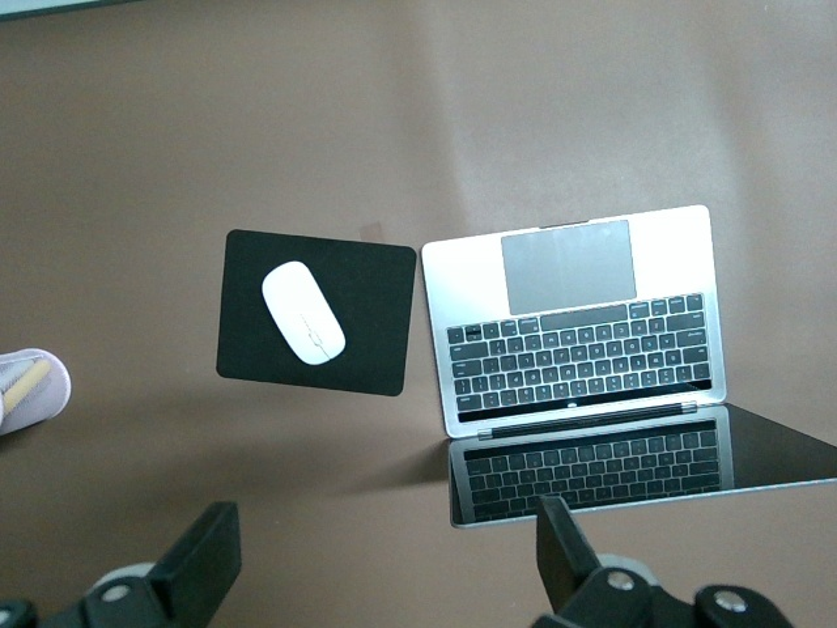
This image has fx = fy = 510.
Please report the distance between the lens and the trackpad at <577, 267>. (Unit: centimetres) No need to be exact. 53 cm
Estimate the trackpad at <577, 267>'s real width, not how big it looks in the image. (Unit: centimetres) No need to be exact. 8 cm
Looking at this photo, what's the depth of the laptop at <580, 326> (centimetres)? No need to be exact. 53 cm
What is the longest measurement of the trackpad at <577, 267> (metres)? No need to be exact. 0.13 m
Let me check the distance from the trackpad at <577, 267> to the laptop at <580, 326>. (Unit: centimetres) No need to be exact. 6 cm
